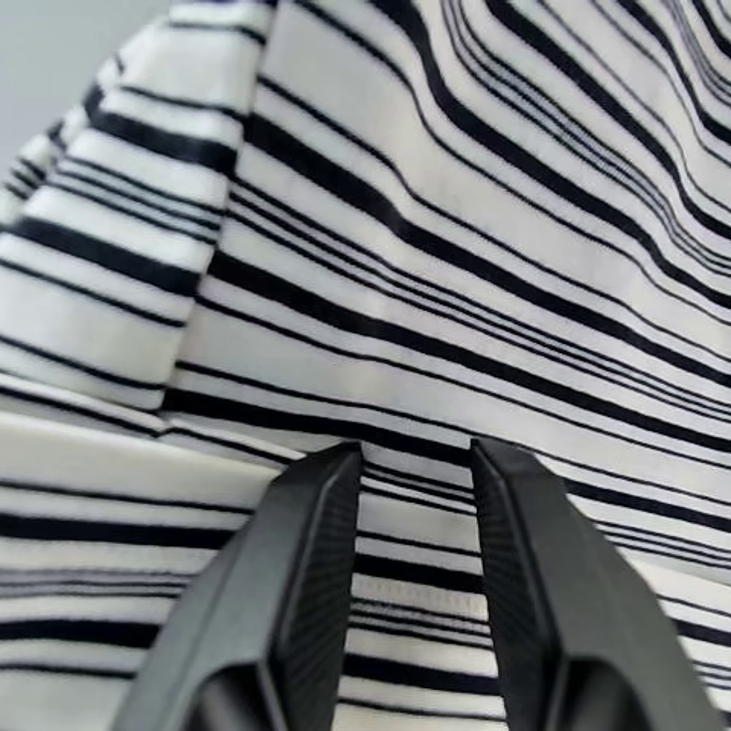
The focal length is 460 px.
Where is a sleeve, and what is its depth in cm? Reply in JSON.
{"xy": [76, 300], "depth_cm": 7.5}
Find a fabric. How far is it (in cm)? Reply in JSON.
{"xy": [608, 236], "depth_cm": 12.3}
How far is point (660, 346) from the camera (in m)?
0.133
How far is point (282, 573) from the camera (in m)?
0.062
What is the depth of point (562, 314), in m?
0.120
